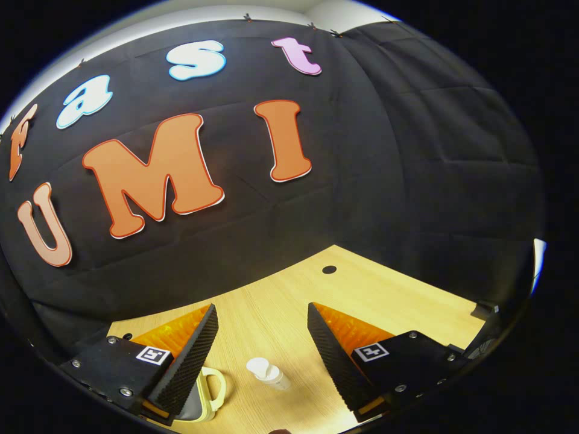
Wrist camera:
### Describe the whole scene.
A fisheye view shows two black and orange gripper fingers over a light wooden table, with a small white object between them and a pale yellow object with a handle near the left finger. Behind the table hangs a black cloth decorated with large colourful cut-out letters, including a row spelling UMI.

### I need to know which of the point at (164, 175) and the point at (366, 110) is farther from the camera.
The point at (366, 110).

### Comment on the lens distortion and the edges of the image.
The image has strong fisheye distortion, with straight edges bowed and the corners fading to black.

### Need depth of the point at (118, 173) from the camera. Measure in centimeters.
Around 33.6 cm.

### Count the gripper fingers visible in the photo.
Two gripper fingers

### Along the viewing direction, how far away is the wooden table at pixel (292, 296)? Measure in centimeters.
Around 58.8 cm.

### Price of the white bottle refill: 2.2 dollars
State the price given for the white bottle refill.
The white bottle refill is priced at 2.2 dollars.

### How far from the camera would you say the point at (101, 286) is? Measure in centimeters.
Around 34.6 cm.

